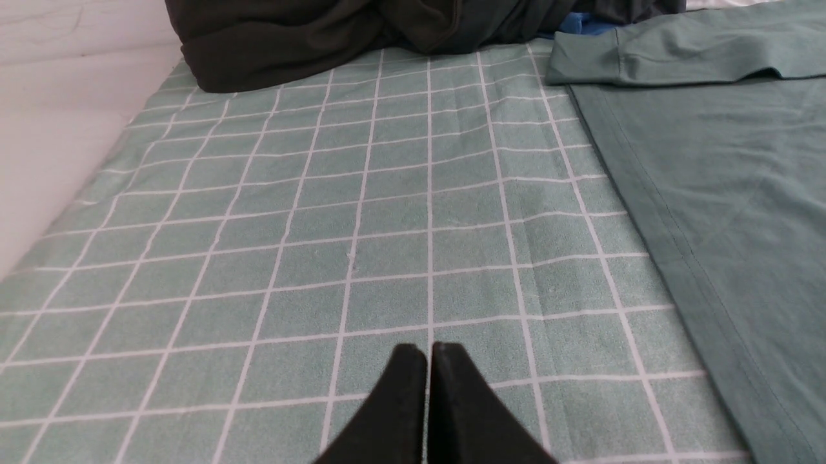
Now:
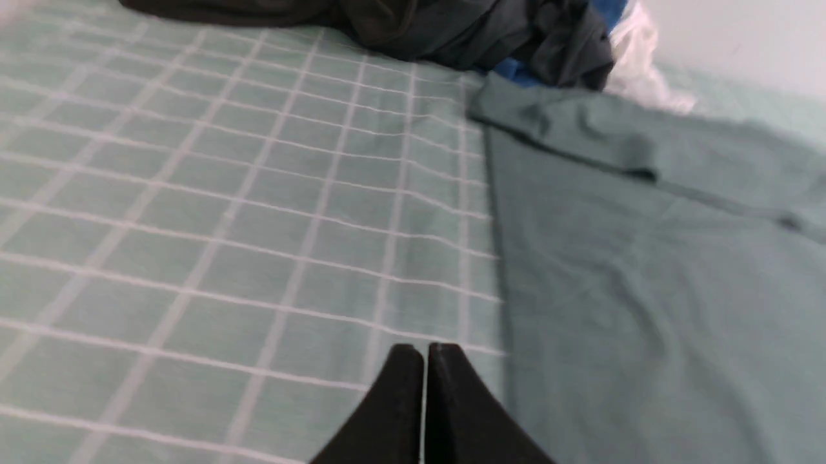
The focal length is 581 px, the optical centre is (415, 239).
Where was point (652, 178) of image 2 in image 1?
[773, 74]
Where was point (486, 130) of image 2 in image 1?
[570, 91]
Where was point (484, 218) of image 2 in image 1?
[597, 177]
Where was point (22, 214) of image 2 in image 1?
[183, 308]
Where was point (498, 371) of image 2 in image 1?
[670, 324]
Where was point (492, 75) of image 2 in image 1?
[558, 35]
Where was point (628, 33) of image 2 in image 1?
out of view
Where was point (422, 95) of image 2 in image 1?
[494, 80]
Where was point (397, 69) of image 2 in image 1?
[463, 64]
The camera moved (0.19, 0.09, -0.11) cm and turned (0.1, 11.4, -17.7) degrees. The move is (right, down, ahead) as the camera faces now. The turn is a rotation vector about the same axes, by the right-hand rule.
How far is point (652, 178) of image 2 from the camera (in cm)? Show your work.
Same point in image 1: (773, 74)
Lens distortion: small
Corrected for the turn = (773, 74) rotated by (-0.1, -11.4, 17.7) degrees = (659, 180)
Parallax in x = 659 - 652 = 7 px, too small to triangulate
Estimated depth: about 49.8 cm
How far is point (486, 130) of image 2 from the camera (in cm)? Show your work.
Same point in image 1: (570, 91)
Lens distortion: small
Corrected for the turn = (570, 91) rotated by (-0.1, -11.4, 17.7) degrees = (488, 132)
Parallax in x = 488 - 486 = 2 px, too small to triangulate
Estimated depth: about 49.8 cm
